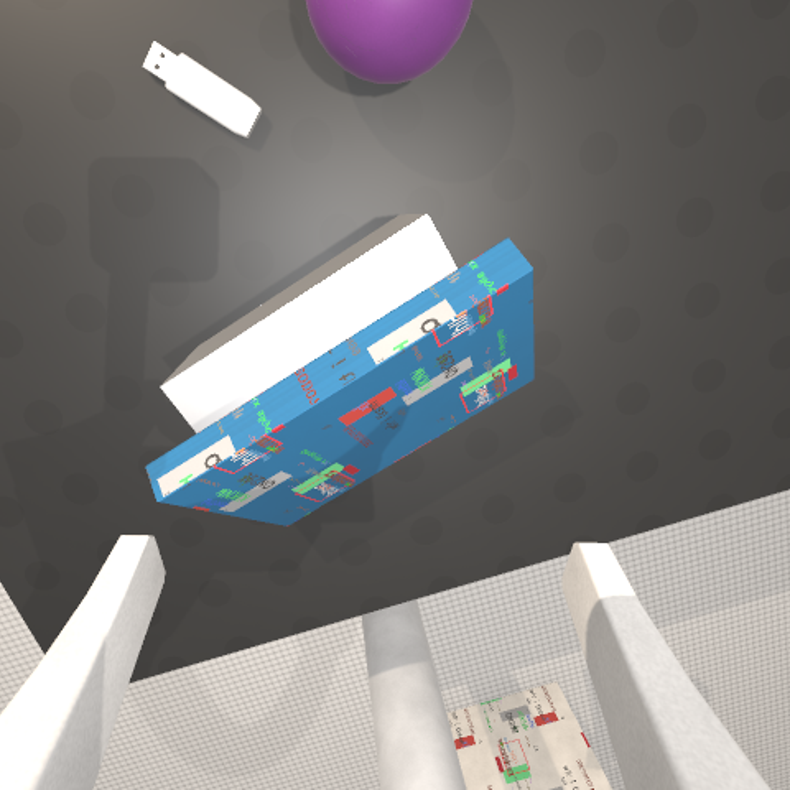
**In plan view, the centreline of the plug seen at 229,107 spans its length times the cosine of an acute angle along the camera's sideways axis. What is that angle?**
33°

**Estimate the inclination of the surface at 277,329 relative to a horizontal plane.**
0°

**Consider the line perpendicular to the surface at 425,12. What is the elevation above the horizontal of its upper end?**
54°

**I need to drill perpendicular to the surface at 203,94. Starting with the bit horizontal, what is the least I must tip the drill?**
89°

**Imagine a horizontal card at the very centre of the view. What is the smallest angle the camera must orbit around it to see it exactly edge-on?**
70°

